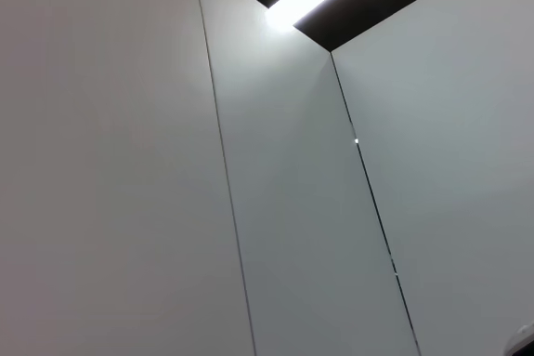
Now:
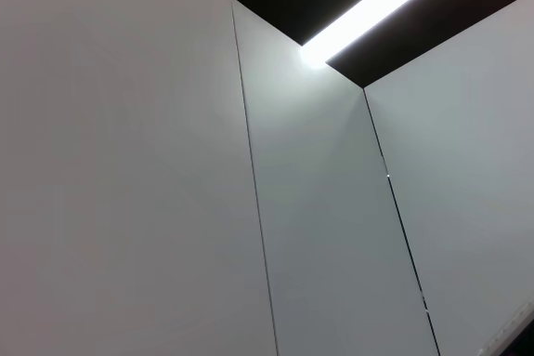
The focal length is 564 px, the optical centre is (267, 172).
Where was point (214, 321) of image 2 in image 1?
[183, 296]
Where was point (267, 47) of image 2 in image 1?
[231, 10]
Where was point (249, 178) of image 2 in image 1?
[216, 148]
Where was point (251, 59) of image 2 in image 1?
[215, 22]
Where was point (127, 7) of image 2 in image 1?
out of view
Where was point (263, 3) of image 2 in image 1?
out of view
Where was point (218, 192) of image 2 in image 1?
[184, 164]
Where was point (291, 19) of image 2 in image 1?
out of view
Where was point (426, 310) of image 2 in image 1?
[395, 274]
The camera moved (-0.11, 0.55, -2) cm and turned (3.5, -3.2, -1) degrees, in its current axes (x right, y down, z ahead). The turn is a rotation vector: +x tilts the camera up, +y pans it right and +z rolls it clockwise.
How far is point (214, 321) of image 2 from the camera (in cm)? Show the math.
In image 1: (183, 296)
Lens distortion: small
Corrected for the turn = (183, 296) rotated by (-3.5, 3.2, 1) degrees = (211, 330)
Disparity in y = 330 - 321 = 9 px, too small to triangulate
Estimated depth ~ 60.7 cm
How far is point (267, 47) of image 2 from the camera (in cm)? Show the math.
In image 1: (231, 10)
Lens distortion: small
Corrected for the turn = (231, 10) rotated by (-3.5, 3.2, 1) degrees = (265, 47)
Disparity in x = 265 - 267 = -2 px, too small to triangulate
Estimated depth ~ 102.8 cm
